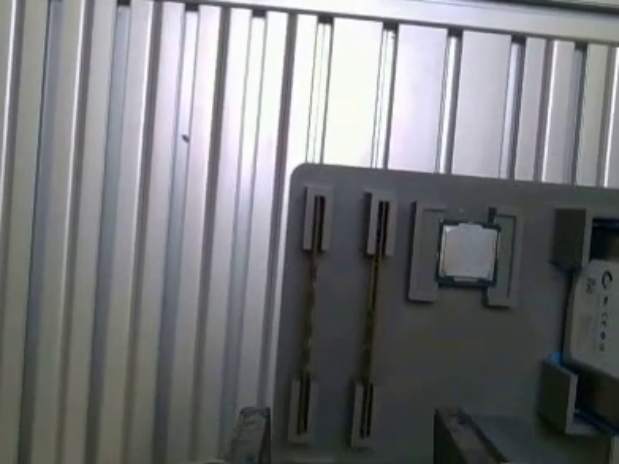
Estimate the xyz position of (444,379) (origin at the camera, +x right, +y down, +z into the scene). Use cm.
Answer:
(8.1, 8.8, 37.5)

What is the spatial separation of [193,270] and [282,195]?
69 mm

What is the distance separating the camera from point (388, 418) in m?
0.374

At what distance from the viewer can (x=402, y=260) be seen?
36.8cm

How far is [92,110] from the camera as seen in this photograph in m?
0.365

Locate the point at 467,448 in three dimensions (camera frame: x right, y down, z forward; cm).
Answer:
(3.1, 4.2, 12.0)

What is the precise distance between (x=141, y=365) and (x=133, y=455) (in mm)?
55

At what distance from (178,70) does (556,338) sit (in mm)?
277

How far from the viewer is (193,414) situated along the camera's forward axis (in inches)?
14.72

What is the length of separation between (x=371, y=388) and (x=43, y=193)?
0.732 ft

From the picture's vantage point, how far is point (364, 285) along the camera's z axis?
0.369 meters

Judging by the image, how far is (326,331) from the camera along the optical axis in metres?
0.370

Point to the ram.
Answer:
(311, 314)

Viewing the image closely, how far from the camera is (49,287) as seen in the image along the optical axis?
367mm

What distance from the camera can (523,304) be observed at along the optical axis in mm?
375
